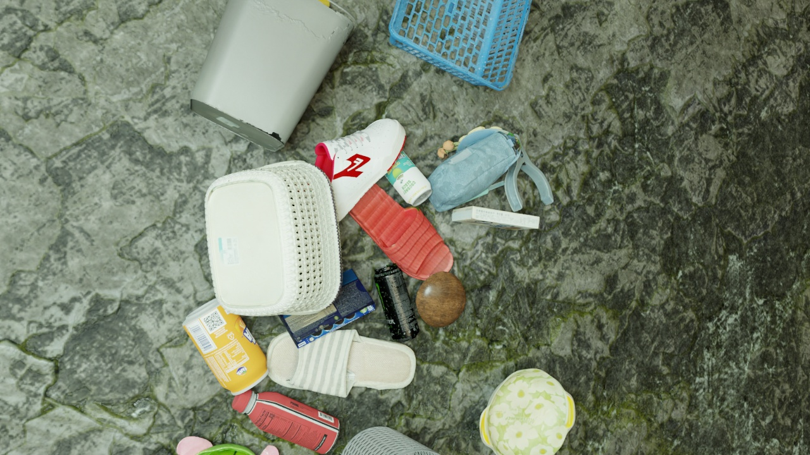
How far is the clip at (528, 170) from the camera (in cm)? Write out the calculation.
Edge pixels: (520, 143), (514, 211)
Actual size across the view ≈ 14.0 cm
Size in pixels = √((520 − 514)² + (211 − 143)²) = 68 px
Focal length ≈ 580 px
Distance = focal length × actual size ÷ size in pixels = 580 × 14.0 ÷ 68 = 119.4 cm
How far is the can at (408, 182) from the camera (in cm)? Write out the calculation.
Edge pixels: (393, 163), (425, 200)
Actual size across the view ≈ 8.8 cm
Size in pixels = √((425 − 393)² + (200 − 163)²) = 49 px
Distance = focal length × actual size ÷ size in pixels = 580 × 8.8 ÷ 49 = 104.2 cm
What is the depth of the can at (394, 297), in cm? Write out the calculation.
Edge pixels: (385, 266), (407, 340)
Actual size across the view ≈ 14.0 cm
Size in pixels = √((407 − 385)² + (340 − 266)²) = 77 px
Distance = focal length × actual size ÷ size in pixels = 580 × 14.0 ÷ 77 = 105.5 cm
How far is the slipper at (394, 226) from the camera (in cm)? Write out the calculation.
Edge pixels: (371, 187), (448, 271)
Actual size across the view ≈ 20.7 cm
Size in pixels = √((448 − 371)² + (271 − 187)²) = 114 px
Distance = focal length × actual size ÷ size in pixels = 580 × 20.7 ÷ 114 = 105.3 cm
